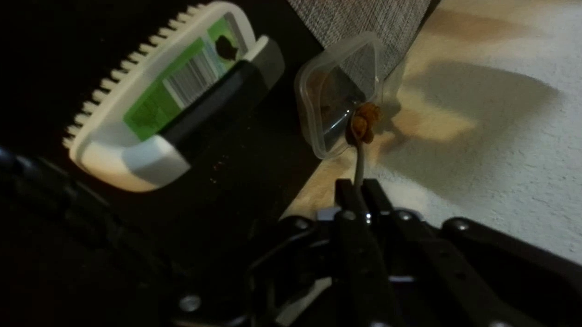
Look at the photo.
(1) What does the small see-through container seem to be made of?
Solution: Clear plastic
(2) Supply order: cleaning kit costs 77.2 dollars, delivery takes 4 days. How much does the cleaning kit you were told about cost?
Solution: 77.2 dollars
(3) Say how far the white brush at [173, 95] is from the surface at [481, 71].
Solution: 328 mm
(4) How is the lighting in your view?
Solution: Dim and uneven, with dark shadows
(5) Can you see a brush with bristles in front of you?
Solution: Yes, there is a brush with bristles in view.
